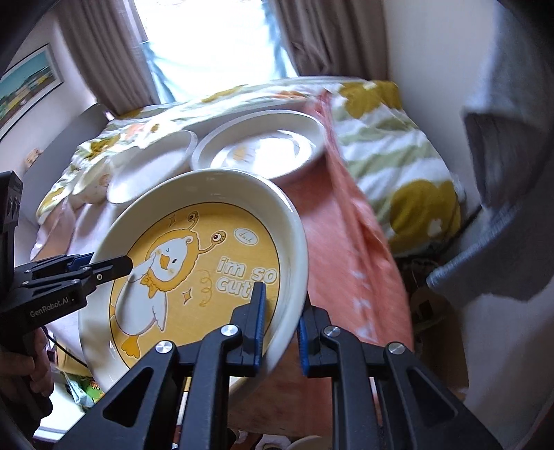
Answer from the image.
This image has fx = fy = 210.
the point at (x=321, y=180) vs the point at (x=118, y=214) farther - the point at (x=118, y=214)
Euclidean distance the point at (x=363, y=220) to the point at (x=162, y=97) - 73.2 inches
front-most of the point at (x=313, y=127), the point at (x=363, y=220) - the point at (x=363, y=220)
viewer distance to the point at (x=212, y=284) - 5.5 inches
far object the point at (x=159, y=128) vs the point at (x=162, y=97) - the point at (x=162, y=97)
